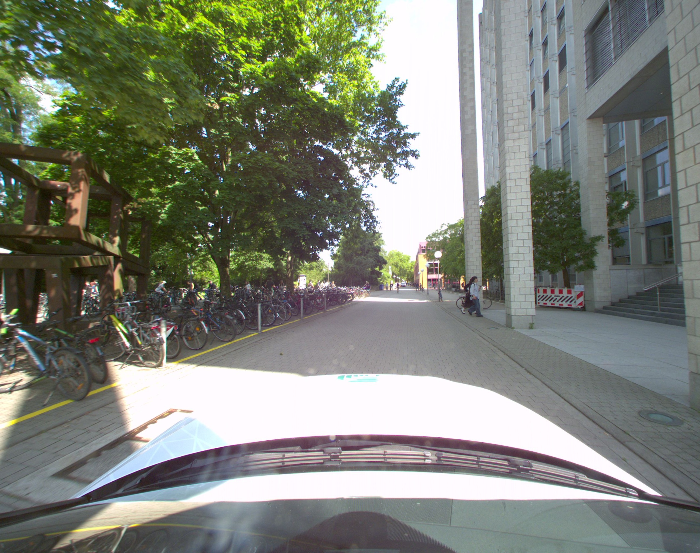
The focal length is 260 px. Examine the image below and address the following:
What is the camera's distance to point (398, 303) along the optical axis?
18.6m

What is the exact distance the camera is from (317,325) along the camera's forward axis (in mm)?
8822

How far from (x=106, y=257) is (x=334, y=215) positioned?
7.17 m

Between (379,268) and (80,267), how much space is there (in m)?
52.6

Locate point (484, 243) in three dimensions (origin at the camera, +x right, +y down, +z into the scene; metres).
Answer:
(9.14, -2.21, 18.44)

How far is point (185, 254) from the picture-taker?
13828 mm

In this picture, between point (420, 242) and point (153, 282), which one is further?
point (420, 242)

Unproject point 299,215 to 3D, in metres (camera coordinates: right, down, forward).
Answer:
(-1.91, -2.02, 8.98)

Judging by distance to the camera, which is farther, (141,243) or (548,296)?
(548,296)

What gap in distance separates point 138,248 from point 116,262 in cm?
535

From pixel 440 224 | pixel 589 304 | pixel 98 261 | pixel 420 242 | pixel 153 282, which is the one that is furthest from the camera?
pixel 420 242

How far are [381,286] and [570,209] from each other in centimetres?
4540

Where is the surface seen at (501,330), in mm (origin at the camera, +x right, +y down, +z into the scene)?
(4164, 1573, 7460)

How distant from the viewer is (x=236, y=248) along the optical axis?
8450mm

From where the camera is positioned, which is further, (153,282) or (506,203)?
(153,282)

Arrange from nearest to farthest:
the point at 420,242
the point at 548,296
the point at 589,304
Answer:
the point at 589,304, the point at 548,296, the point at 420,242

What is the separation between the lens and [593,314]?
10817 mm

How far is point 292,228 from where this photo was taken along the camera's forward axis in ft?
29.1

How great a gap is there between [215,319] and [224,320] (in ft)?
1.12

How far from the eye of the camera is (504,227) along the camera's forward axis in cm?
808

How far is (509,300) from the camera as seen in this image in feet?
26.0

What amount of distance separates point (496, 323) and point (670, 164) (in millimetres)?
6476

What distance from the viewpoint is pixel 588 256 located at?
12.1 meters
